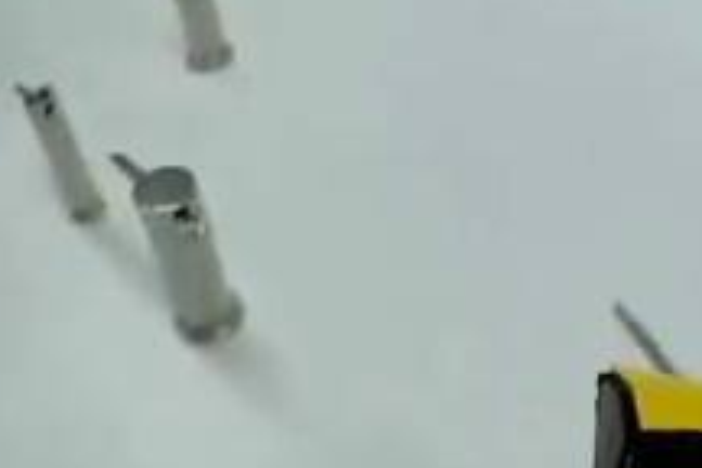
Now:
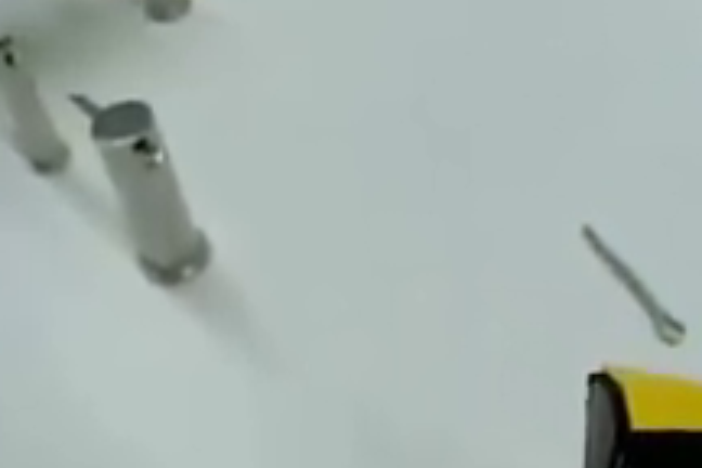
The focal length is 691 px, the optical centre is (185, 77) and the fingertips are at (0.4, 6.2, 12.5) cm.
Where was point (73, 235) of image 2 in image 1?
[105, 288]
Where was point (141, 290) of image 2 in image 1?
[173, 349]
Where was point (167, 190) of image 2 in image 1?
[205, 256]
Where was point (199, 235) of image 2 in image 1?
[234, 297]
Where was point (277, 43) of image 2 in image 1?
[316, 99]
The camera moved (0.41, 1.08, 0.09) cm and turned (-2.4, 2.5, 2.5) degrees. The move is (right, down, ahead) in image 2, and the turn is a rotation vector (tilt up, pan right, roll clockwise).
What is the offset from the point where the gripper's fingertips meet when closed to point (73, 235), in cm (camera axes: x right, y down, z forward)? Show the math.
In image 1: (105, 288)
Lens distortion: too large to triangulate
Depth by eye ≈ 25.9 cm
Right of the camera ≈ -4.3 cm
Down from the camera ≈ 6.1 cm
Offset = (right, down, depth) - fingertips = (-4.3, 6.1, 25.9) - (0.4, 6.2, 12.5) = (-4.7, -0.1, 13.4) cm
Between the fingers? no
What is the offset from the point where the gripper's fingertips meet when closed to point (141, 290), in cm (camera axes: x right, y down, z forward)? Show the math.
In image 1: (173, 349)
Lens distortion: too large to triangulate
Depth by eye ≈ 23.0 cm
Right of the camera ≈ -1.5 cm
Down from the camera ≈ 7.4 cm
Offset = (right, down, depth) - fingertips = (-1.5, 7.4, 23.0) - (0.4, 6.2, 12.5) = (-1.9, 1.2, 10.5) cm
Between the fingers? no
